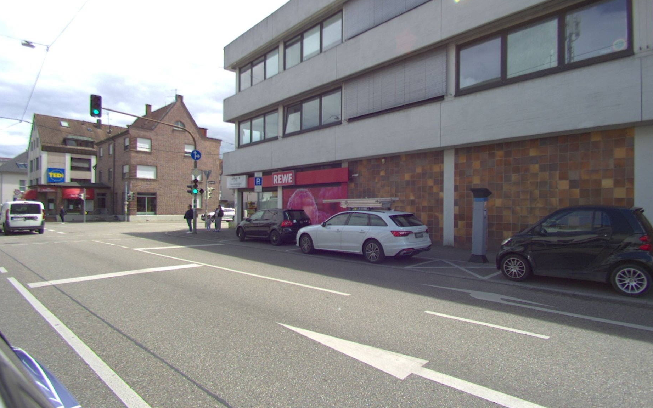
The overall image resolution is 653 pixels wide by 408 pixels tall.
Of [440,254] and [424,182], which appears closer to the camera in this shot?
[440,254]

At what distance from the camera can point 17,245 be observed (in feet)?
46.4

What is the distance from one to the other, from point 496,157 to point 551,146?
5.14 feet

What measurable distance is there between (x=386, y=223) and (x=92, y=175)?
193ft

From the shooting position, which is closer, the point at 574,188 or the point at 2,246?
the point at 574,188

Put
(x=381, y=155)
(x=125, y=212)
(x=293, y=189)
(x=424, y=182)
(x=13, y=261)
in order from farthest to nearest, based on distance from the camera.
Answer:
(x=125, y=212), (x=293, y=189), (x=381, y=155), (x=424, y=182), (x=13, y=261)

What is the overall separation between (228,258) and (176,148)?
35.3 m

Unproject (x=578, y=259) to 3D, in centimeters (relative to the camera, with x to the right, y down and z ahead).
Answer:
(469, 100, 661)

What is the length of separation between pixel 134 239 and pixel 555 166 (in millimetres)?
17579

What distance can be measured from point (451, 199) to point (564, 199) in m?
3.40

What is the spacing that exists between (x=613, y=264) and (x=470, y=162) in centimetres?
624

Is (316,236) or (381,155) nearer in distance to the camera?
(316,236)

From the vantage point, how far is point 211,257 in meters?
10.9

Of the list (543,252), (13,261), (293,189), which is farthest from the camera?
(293,189)

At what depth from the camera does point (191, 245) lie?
14499mm

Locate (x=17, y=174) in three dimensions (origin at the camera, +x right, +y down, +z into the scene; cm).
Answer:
(-5653, -521, 6443)

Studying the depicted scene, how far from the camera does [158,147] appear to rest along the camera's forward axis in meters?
40.1

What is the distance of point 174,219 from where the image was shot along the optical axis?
4132 cm

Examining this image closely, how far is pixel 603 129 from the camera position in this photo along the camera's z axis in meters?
9.36

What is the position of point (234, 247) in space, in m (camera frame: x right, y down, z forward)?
(-3.59, 1.66, 13.81)

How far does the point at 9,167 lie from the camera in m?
63.6

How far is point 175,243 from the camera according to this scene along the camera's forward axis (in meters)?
15.3

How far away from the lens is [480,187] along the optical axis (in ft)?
31.8
